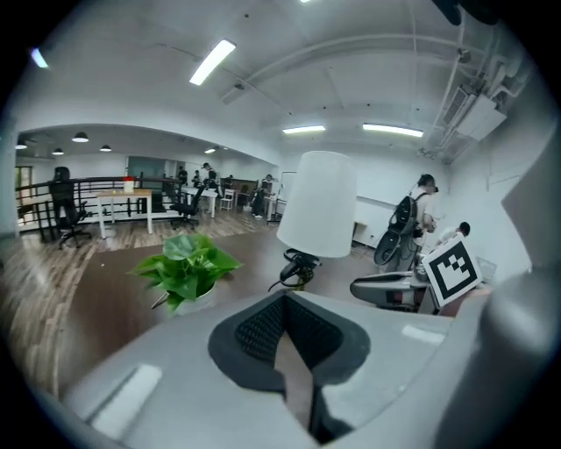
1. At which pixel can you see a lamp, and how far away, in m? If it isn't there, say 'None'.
column 317, row 207, 0.21m
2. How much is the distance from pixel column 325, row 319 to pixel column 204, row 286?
0.23m
